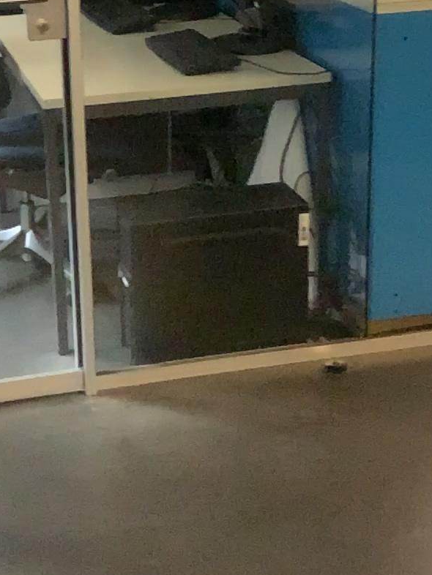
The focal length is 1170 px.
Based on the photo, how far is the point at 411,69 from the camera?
3.02 m

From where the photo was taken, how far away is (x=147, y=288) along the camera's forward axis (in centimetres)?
306

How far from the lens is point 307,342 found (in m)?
3.21

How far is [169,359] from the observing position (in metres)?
3.15

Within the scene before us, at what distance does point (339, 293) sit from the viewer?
3.28 metres

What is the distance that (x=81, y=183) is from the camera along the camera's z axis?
2893 mm

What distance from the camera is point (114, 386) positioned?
10.1ft

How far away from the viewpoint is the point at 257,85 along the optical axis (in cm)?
314
